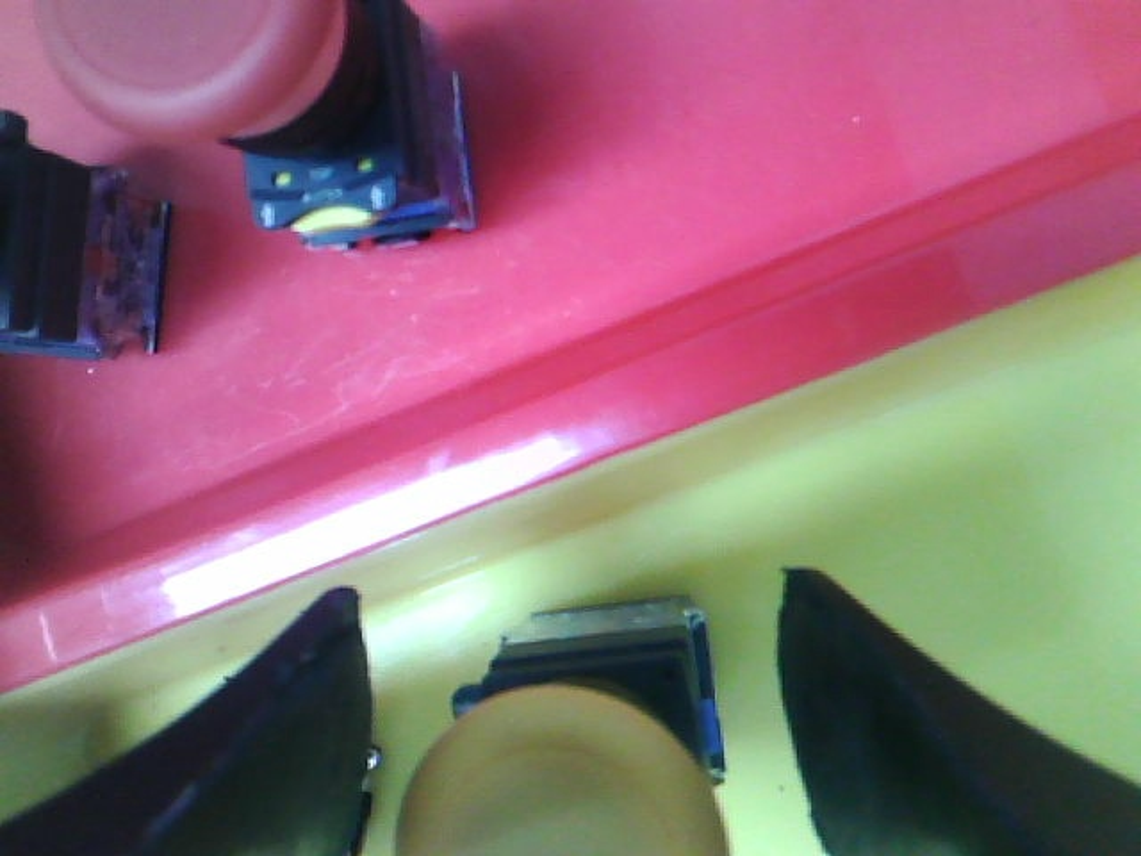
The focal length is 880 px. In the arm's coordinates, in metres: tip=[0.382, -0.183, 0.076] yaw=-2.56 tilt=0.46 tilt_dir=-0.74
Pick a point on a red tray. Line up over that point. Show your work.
Red tray: pixel (742, 197)
Going straight down, the gripper lands at: (587, 648)
Error right in the image ≈ 0.026 m
Error up in the image ≈ 0.078 m
Image right, in the arm's axes = (cos(yaw), sin(yaw)) = (cos(-2.56), sin(-2.56)) = (-0.836, -0.549)
Image up, in the arm's axes = (-sin(yaw), cos(yaw)) = (0.549, -0.836)
Move = error right * image right + error up * image up = 0.026 * (-0.836, -0.549) + 0.078 * (0.549, -0.836) = (0.021, -0.079) m
New position = tip + move = (0.382, -0.183) + (0.021, -0.079) = (0.403, -0.262) m
Length of the move = sqrt(0.021^2 + (-0.079)^2) = 0.082 m
Already lined up (within 0.02 m)? 0.082 >= 0.02, so no
